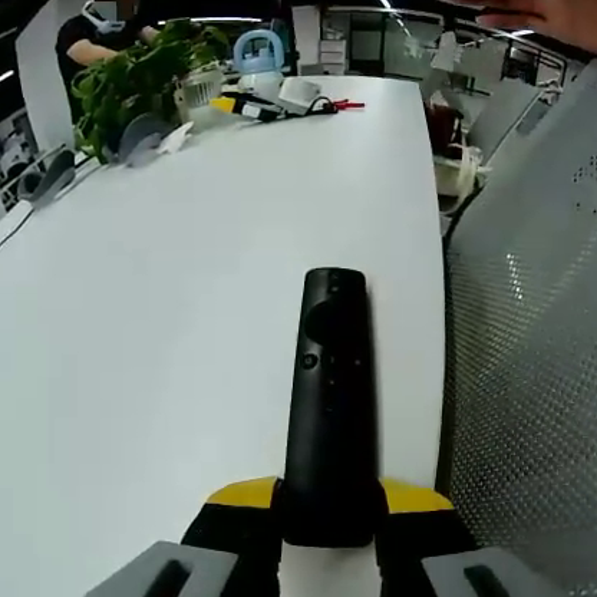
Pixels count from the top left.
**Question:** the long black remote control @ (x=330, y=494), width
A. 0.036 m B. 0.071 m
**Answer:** A. 0.036 m

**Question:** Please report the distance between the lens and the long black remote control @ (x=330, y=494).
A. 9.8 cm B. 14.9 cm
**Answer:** A. 9.8 cm

